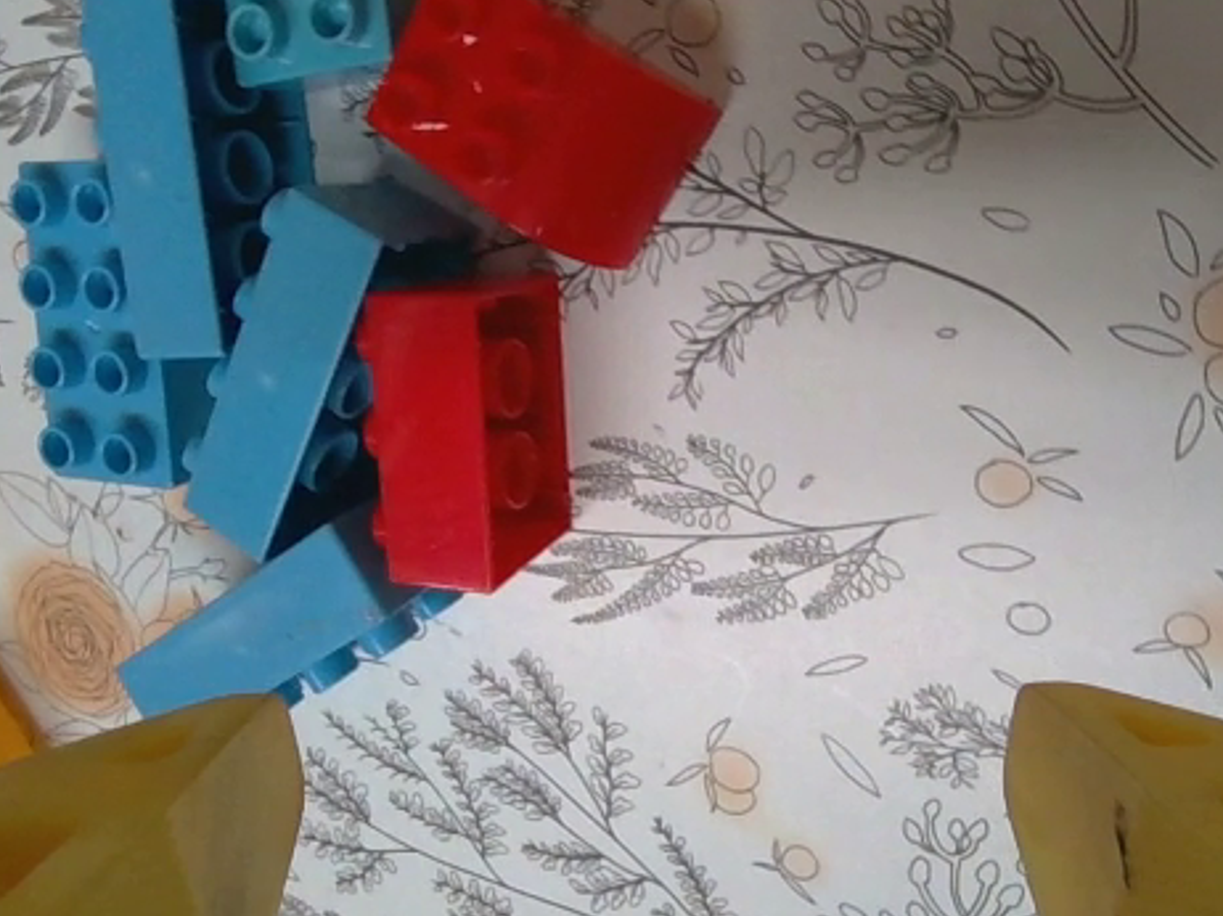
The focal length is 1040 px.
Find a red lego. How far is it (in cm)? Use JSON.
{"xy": [570, 138], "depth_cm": 15.9}
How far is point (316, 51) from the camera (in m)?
0.172
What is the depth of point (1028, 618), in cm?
16.6
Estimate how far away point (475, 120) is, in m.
0.164
